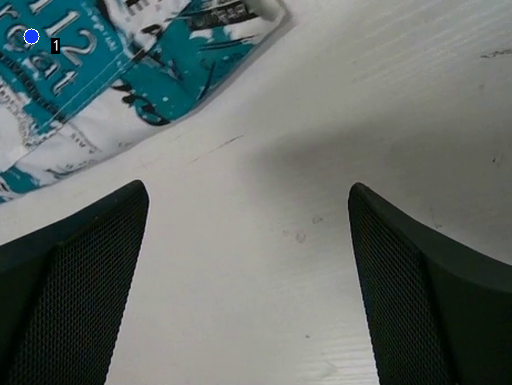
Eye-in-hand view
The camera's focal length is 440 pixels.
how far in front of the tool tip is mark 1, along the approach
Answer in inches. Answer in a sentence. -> The remaining forward travel before the fingers are even with mark 1 is 3.2in.
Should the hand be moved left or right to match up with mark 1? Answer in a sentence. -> To grasp mark 1, the jaws have to slide left.
